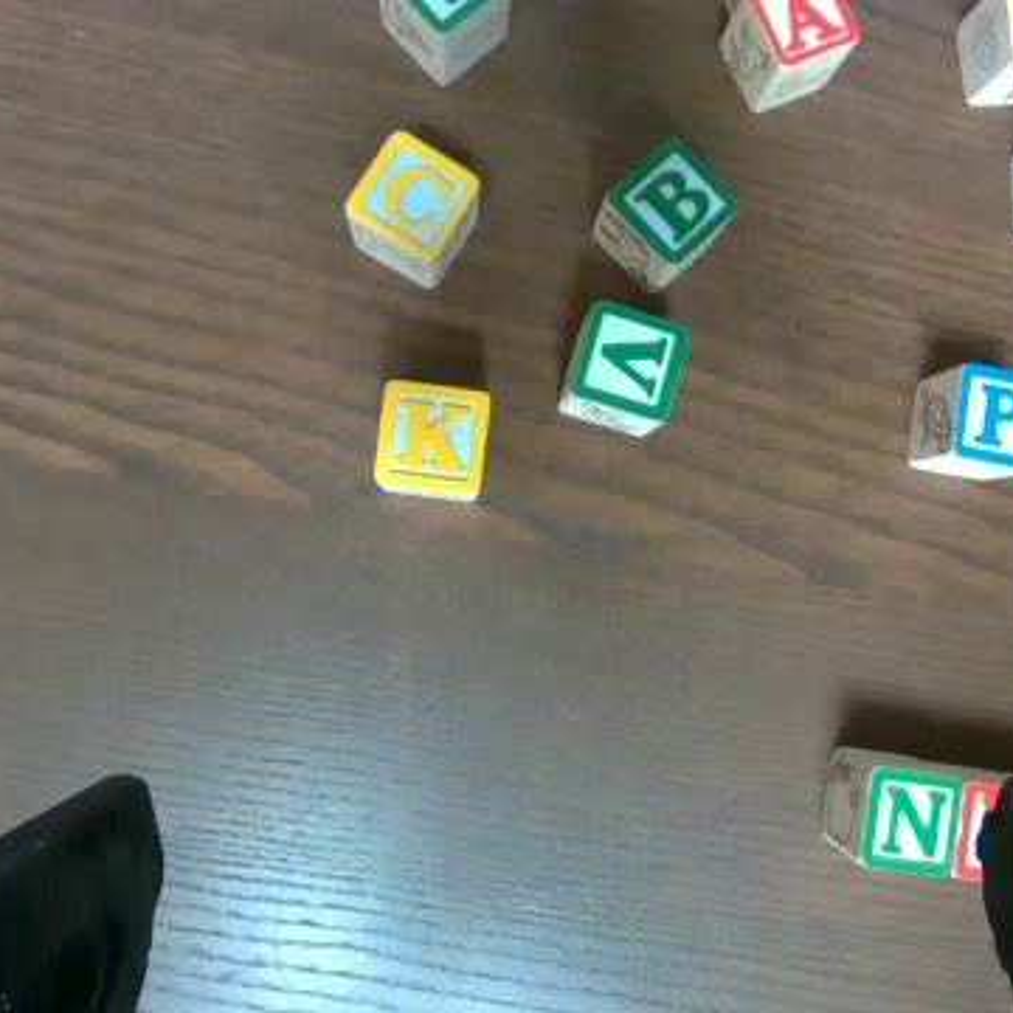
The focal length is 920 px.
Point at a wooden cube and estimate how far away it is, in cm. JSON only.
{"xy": [417, 198], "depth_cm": 26.5}
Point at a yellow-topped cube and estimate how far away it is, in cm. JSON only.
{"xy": [434, 417], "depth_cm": 26.1}
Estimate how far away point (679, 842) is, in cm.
29.2
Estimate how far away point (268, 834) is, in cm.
27.8
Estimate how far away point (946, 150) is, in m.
0.318
